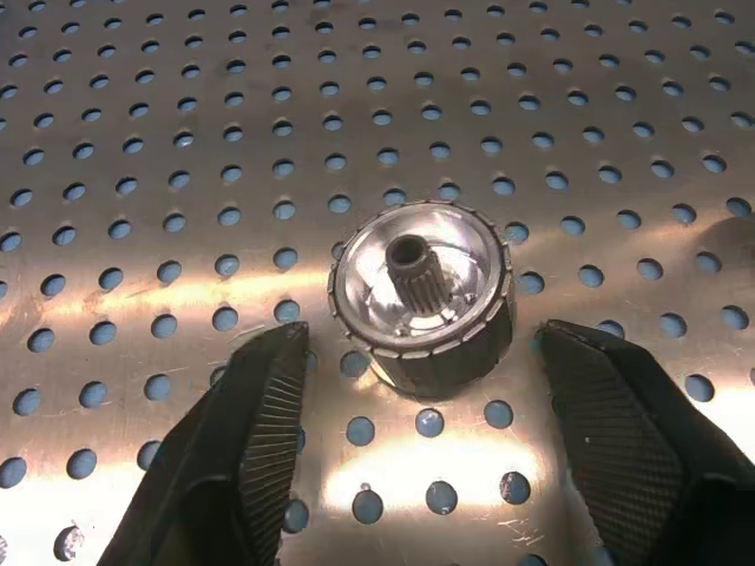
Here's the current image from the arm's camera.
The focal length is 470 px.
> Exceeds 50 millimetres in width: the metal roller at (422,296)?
No.
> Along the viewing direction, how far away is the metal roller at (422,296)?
90 millimetres.
